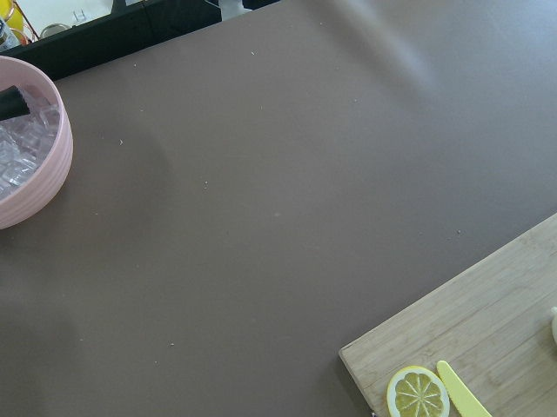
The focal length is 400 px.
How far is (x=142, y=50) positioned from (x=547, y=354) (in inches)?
24.02

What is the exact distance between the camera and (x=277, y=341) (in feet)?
1.346

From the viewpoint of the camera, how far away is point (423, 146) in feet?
1.677

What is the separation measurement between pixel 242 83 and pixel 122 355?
364mm

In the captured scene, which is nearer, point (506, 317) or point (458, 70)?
point (506, 317)

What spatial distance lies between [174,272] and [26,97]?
0.819 feet

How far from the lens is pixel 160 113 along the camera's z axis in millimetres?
524

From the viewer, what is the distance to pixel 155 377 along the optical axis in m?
0.394

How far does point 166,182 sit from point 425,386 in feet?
1.155

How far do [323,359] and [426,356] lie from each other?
100 mm

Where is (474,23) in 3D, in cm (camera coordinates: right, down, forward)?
(29.2, -28.1, 60.3)

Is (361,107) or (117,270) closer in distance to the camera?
(117,270)

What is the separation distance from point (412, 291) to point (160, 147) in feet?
1.121

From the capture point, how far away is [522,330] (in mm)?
407

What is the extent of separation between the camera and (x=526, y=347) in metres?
0.400

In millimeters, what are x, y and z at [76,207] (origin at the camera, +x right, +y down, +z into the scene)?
(-234, -4, 468)

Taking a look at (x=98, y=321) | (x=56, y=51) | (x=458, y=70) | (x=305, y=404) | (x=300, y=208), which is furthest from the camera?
(x=458, y=70)

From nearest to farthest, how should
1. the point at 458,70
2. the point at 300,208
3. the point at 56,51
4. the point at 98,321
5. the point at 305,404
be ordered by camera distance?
1. the point at 305,404
2. the point at 98,321
3. the point at 300,208
4. the point at 56,51
5. the point at 458,70

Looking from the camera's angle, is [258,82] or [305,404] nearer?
[305,404]

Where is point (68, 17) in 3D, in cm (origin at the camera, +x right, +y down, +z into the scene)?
(-33.1, -30.5, 63.4)

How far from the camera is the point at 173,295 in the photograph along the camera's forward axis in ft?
1.403

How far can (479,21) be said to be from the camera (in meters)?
0.605

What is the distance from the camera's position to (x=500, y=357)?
1.299 ft
